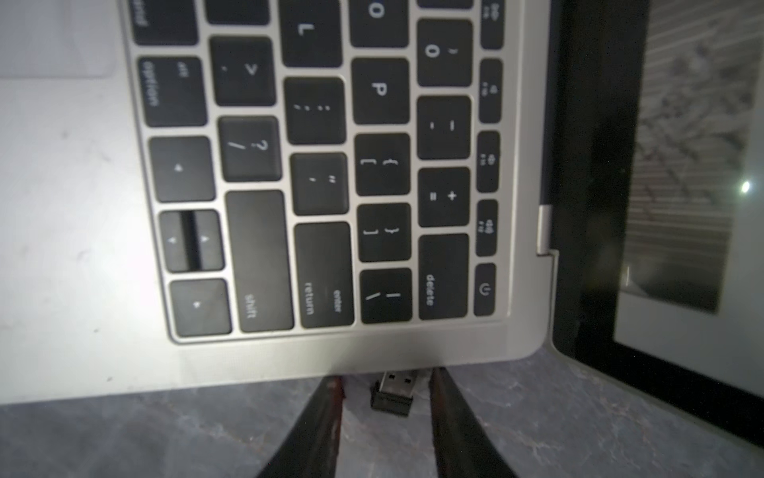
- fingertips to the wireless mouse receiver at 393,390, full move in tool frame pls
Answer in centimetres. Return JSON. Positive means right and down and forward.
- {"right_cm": 0.3, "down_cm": 0.4, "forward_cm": 0.1}
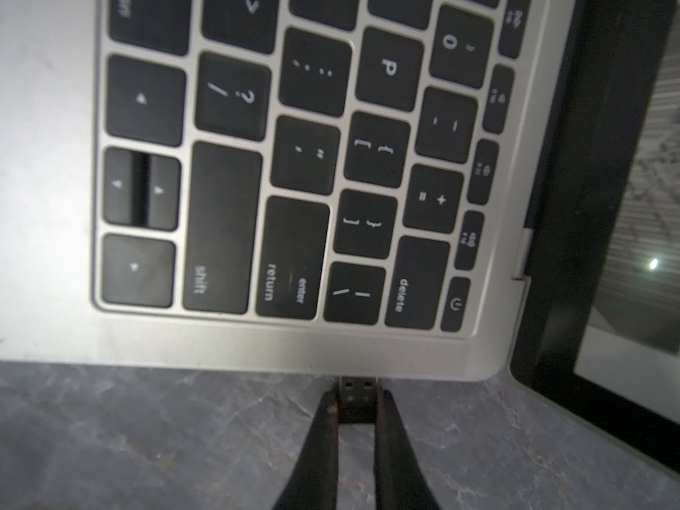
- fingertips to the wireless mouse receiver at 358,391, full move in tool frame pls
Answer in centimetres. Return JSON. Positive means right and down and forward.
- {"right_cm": 0.2, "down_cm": -0.8, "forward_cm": 0.1}
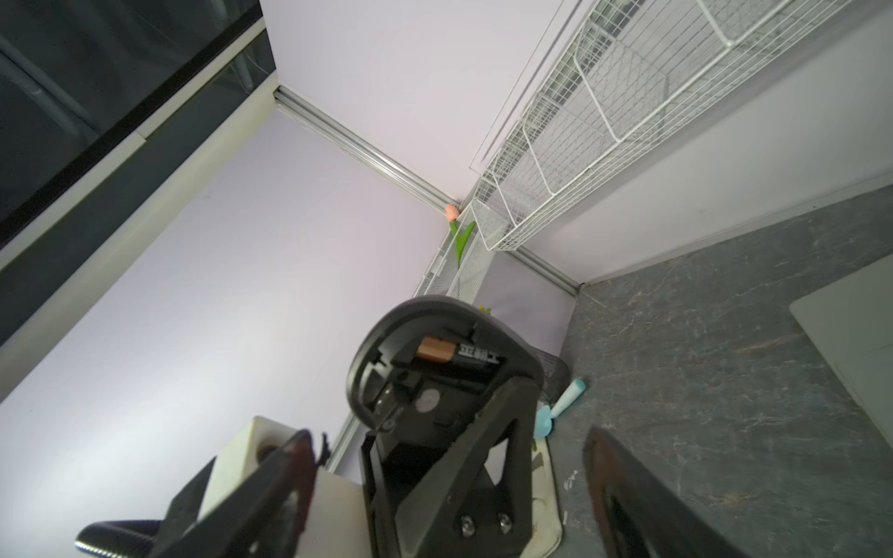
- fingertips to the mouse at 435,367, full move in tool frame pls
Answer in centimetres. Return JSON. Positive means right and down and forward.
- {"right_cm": -0.6, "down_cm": -0.2, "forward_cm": 3.1}
